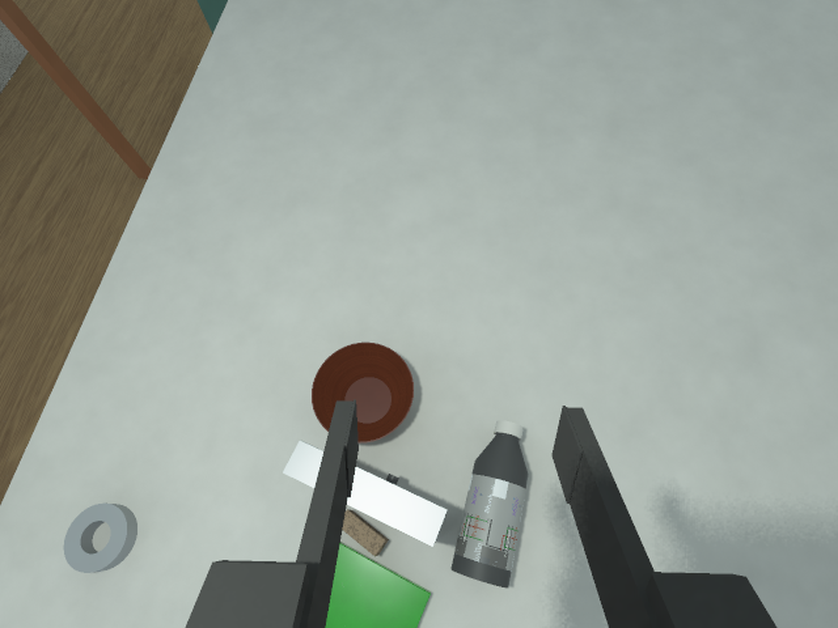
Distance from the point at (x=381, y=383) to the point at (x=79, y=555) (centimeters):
36.2 cm
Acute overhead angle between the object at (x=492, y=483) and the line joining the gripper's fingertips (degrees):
76 degrees
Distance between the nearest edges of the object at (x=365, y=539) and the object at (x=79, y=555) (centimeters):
22.6 cm
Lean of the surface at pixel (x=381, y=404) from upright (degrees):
89 degrees
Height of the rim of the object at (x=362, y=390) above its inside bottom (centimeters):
4.3 cm
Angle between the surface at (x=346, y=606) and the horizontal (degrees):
0 degrees
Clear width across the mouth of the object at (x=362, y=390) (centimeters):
11.2 cm
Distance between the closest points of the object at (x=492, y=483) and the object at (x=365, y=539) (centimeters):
6.9 cm
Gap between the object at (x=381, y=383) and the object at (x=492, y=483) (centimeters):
8.6 cm
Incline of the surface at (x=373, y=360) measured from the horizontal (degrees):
55 degrees
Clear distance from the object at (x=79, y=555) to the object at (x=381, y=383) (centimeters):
23.0 cm
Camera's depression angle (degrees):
66 degrees
